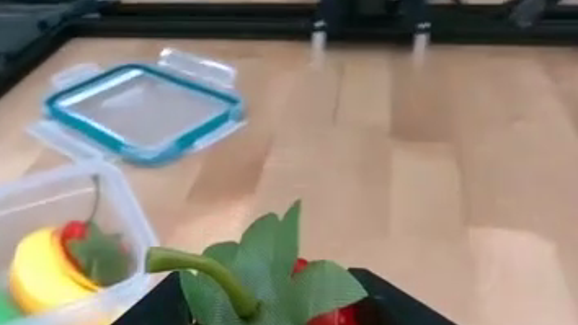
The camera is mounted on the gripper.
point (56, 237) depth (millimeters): 292
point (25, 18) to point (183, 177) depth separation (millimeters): 2864
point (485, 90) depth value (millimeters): 512
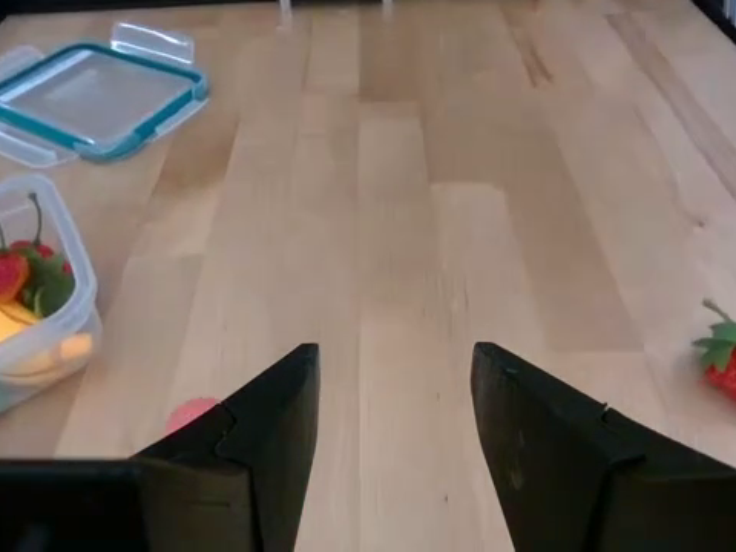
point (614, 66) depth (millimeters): 424
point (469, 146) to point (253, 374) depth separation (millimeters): 113
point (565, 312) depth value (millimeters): 266
